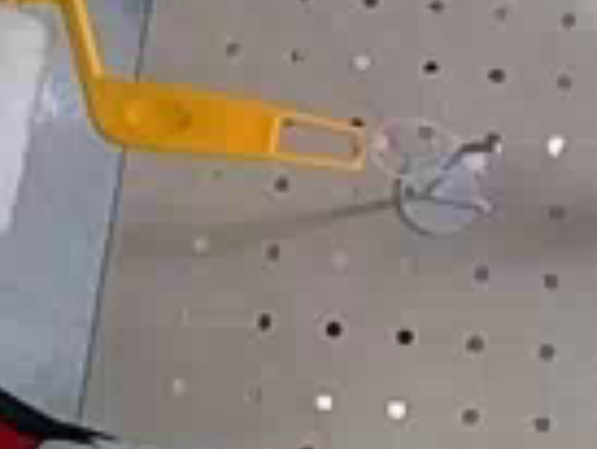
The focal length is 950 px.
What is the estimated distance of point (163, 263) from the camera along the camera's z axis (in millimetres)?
395

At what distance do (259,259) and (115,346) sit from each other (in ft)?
0.222

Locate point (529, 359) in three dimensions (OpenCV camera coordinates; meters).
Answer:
(0.094, 0.055, 0.379)

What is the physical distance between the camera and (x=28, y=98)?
329mm

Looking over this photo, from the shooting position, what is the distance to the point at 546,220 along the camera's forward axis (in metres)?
0.389

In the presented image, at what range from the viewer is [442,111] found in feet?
1.315

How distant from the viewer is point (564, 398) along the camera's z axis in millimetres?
375

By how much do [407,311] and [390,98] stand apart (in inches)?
3.62

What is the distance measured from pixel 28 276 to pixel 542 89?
0.901 metres

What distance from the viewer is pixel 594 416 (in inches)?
14.69

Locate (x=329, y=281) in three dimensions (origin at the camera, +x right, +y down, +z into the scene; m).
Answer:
(0.013, 0.023, 0.390)

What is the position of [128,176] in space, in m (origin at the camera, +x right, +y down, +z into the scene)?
(-0.071, -0.021, 0.403)

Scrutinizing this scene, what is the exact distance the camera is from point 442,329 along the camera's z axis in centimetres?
38.3

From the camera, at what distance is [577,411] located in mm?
374

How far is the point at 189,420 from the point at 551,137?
19.0 centimetres

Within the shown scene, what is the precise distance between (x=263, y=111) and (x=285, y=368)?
4.64 inches

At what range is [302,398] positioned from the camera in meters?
0.381

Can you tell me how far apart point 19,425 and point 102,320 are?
10.4 cm
